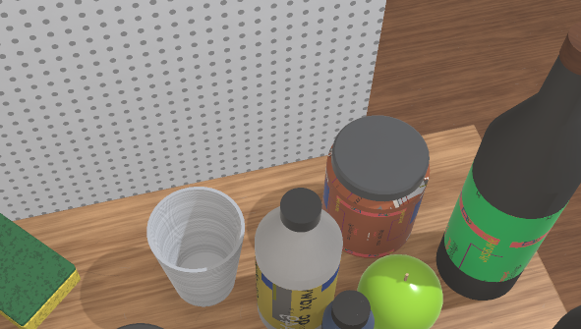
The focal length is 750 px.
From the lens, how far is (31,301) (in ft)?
2.114

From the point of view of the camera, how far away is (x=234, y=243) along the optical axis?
656mm

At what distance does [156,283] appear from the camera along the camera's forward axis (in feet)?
2.256

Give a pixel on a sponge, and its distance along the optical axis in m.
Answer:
(11, 271), 0.660 m

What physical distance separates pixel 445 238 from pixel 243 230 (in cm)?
18.6

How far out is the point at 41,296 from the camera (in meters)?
0.648

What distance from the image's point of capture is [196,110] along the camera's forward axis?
3.632 ft

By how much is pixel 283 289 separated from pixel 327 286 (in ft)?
0.122

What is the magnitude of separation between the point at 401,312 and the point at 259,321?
0.133 metres

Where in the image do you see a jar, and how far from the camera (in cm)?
(376, 184), 61.6 cm

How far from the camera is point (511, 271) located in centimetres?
63.9

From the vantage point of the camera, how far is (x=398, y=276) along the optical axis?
624 mm

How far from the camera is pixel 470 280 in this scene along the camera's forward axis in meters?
0.661

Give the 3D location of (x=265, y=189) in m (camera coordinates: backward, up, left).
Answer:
(-0.748, -0.025, 0.025)

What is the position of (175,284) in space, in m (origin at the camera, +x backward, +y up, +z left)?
(-0.638, -0.104, 0.099)
